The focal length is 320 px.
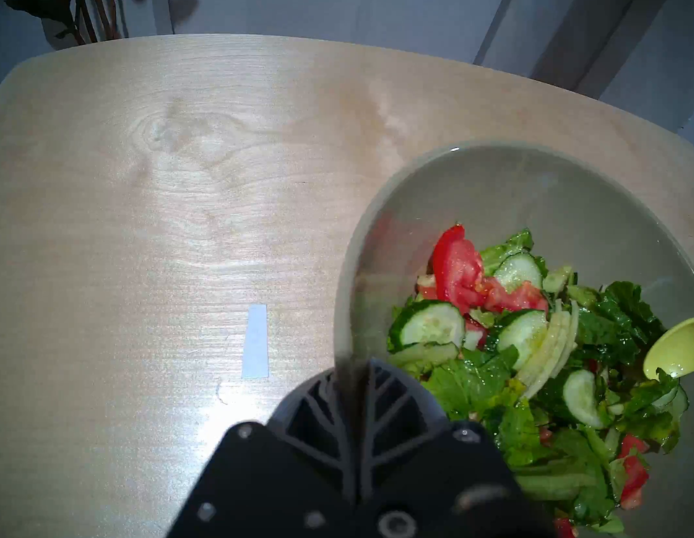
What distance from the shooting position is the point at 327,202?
24.7 centimetres

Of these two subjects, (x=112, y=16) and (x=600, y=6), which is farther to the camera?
(x=600, y=6)

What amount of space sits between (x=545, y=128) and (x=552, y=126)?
19mm

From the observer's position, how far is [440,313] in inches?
5.51

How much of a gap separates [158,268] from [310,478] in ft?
0.615

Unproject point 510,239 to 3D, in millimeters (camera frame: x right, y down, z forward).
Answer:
(100, -19, 186)

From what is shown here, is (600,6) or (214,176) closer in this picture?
(214,176)

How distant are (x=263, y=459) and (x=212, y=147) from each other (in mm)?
256

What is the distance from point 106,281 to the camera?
19.1 cm

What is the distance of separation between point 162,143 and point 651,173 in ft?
1.965

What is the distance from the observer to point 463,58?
1.278m

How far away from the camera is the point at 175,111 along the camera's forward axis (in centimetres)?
27.3

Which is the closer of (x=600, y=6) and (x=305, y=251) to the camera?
(x=305, y=251)

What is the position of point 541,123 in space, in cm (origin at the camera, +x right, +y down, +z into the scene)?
(24.0, -18.2, 35.8)

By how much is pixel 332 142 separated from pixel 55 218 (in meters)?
0.228

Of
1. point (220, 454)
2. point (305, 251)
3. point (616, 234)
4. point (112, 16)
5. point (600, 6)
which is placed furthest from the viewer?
point (600, 6)

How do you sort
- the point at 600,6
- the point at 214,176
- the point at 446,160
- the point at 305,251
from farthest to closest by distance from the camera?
1. the point at 600,6
2. the point at 214,176
3. the point at 305,251
4. the point at 446,160

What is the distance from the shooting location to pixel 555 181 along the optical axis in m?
0.155

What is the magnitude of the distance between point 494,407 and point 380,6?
59.76 inches

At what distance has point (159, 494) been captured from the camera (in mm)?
141

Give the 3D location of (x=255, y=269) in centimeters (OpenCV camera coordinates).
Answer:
(-6.1, 0.0, 21.1)

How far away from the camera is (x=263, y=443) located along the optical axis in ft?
0.229

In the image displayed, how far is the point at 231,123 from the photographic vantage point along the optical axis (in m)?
0.275
